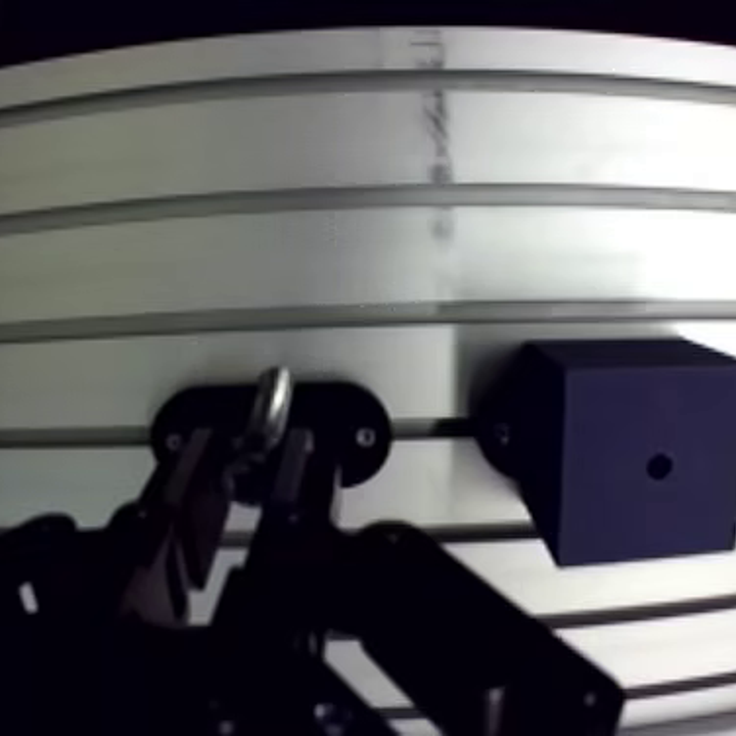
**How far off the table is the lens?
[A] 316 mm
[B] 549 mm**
A

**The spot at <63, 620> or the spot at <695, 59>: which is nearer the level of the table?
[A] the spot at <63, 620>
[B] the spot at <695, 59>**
B

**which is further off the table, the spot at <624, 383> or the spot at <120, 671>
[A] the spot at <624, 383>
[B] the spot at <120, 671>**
B

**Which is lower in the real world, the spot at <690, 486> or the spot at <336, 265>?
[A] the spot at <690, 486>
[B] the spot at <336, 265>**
B

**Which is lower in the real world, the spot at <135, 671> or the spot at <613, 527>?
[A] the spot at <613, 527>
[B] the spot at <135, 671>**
A

